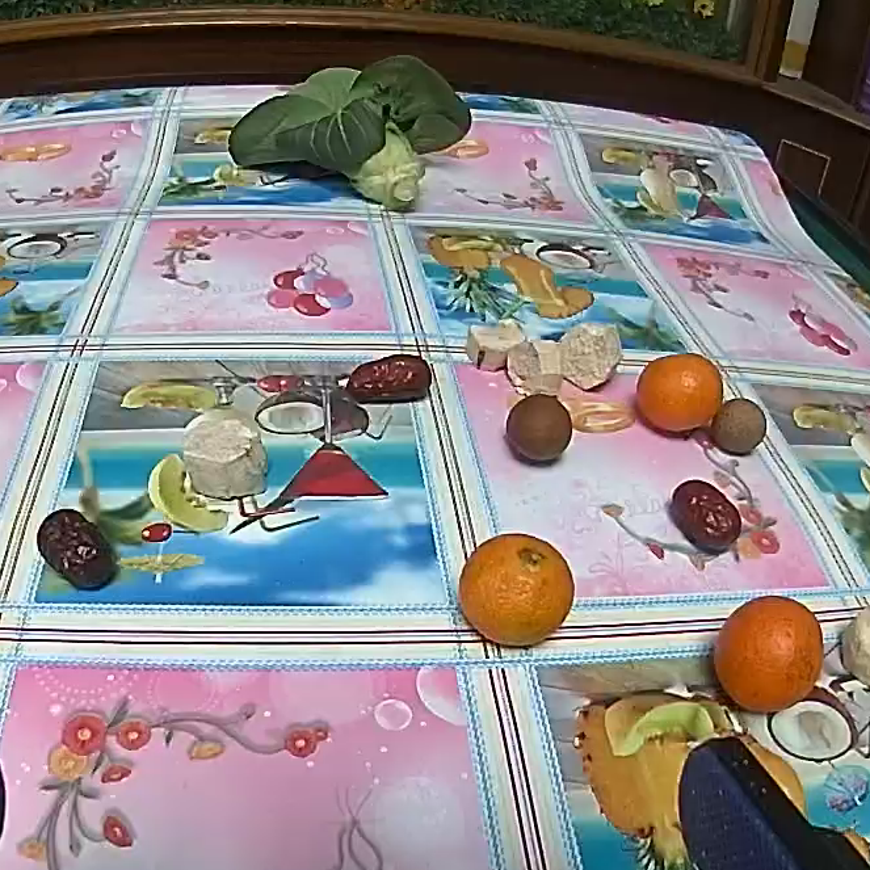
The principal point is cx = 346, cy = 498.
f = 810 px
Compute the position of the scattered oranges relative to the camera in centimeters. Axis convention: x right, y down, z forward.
(4.7, 2.2, 21.4)
